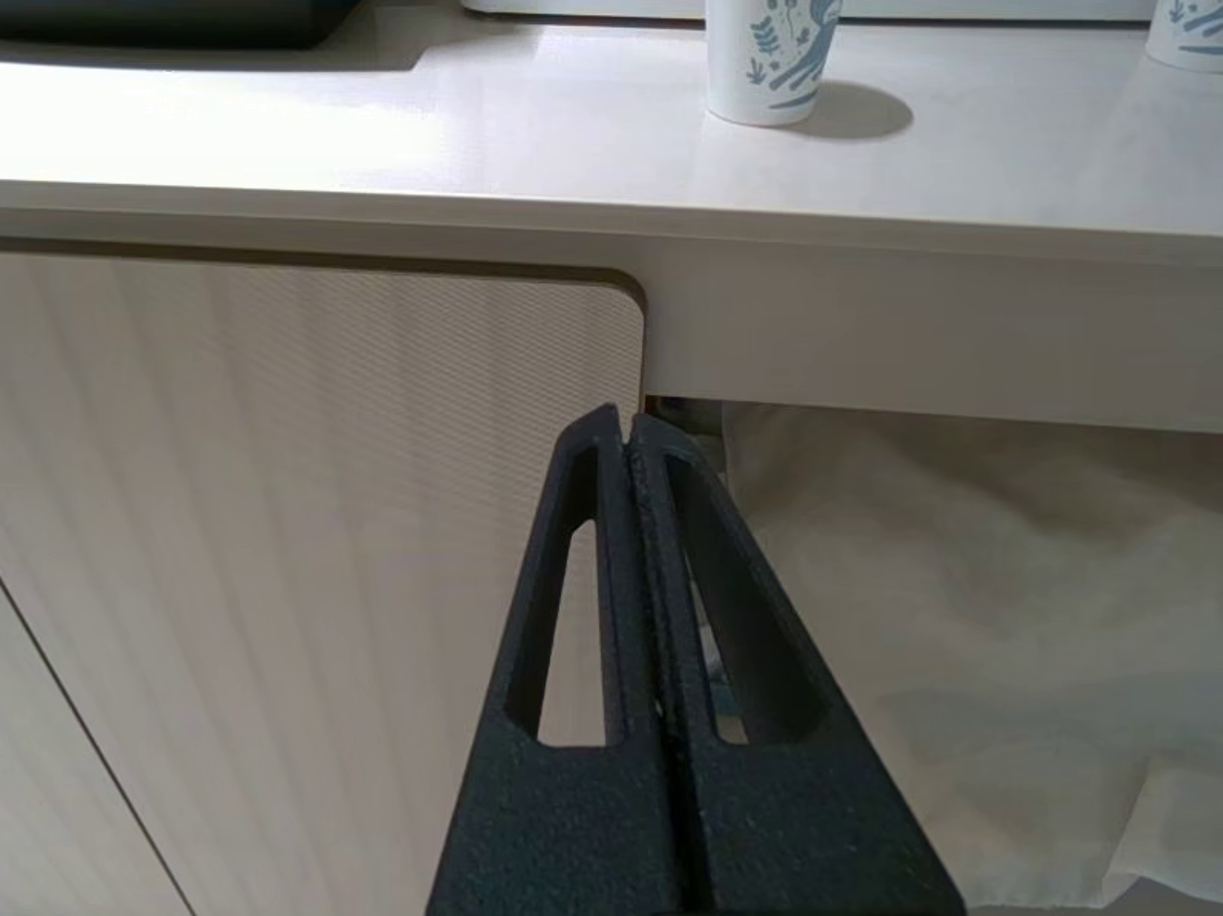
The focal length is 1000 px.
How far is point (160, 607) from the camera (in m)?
0.649
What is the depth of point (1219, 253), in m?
0.405
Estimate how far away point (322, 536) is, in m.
0.581
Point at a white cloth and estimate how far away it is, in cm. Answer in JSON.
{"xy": [1168, 630], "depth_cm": 69.8}
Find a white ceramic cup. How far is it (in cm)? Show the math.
Position in the image: (759, 48)
Endpoints: (707, 24), (837, 24)
Size in pixels = 837 − 707 = 130 px
Real size ≈ 5.8 cm
Distance = focal length × real size / size in pixels = 1000 × 5.8 / 130 = 44.6 cm
